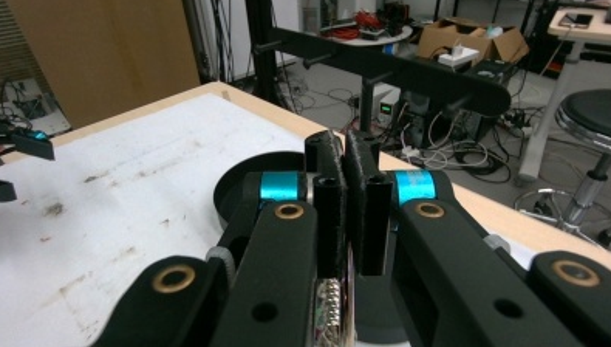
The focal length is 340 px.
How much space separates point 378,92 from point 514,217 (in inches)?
61.80

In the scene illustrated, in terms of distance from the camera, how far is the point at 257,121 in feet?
1.988

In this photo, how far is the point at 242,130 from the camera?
0.580 m

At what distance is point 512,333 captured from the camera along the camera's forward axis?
0.045m

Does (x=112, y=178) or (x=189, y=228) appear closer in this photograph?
(x=189, y=228)

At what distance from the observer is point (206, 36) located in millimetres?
1988

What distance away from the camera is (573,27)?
1.017 metres

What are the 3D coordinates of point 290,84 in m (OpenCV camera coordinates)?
(-0.107, -0.624, 2.372)

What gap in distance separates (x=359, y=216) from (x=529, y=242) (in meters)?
0.362

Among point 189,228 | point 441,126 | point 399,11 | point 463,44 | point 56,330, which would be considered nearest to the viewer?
point 56,330

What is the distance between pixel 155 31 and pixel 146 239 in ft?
5.737

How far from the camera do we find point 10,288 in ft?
1.120

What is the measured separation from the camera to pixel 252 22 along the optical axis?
1387mm

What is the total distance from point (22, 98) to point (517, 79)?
2942 millimetres

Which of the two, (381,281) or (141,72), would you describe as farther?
(141,72)

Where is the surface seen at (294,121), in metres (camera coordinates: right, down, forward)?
(-0.020, -0.096, 0.628)

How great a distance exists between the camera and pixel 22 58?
1.723 m

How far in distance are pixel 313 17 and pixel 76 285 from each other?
2.864 m

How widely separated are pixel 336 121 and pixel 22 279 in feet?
5.492

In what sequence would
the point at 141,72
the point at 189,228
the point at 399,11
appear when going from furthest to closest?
the point at 399,11, the point at 141,72, the point at 189,228

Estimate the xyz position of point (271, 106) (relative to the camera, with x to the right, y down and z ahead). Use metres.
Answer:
(-0.069, -0.138, 0.693)

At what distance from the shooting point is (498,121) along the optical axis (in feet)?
5.882

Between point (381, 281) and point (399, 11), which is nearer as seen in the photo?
point (381, 281)
